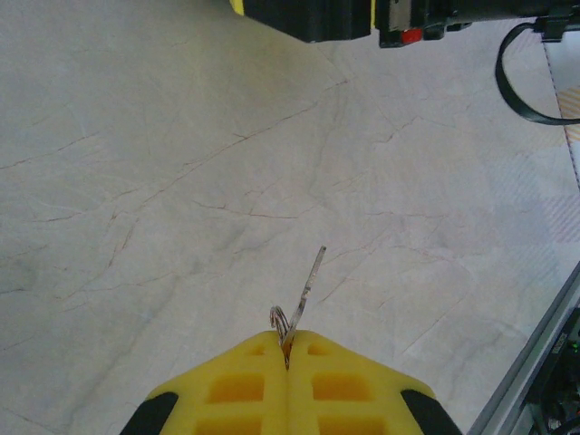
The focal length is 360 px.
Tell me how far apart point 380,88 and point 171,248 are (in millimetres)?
194

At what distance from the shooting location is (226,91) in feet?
0.59

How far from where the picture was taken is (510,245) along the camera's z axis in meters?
0.37

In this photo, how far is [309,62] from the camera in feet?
0.72

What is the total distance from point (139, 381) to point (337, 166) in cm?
15.8

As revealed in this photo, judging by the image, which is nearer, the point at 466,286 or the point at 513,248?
the point at 466,286

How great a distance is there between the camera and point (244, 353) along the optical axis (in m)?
0.08

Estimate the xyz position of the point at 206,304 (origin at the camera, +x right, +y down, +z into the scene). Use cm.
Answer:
(-3.6, 3.9, 16.1)

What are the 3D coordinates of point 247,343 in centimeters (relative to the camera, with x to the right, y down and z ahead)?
(-0.9, 2.9, 8.3)

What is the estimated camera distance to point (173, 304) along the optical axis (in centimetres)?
15.2

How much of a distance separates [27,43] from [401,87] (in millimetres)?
243

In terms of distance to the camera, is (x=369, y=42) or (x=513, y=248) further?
(x=513, y=248)

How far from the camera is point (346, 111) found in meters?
0.24

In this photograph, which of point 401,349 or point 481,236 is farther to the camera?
point 481,236

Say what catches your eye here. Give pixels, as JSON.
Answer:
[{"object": "small ring", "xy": [276, 319]}]

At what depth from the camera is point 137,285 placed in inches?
5.67

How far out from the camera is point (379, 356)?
22.5cm

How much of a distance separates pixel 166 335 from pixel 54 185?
0.07m
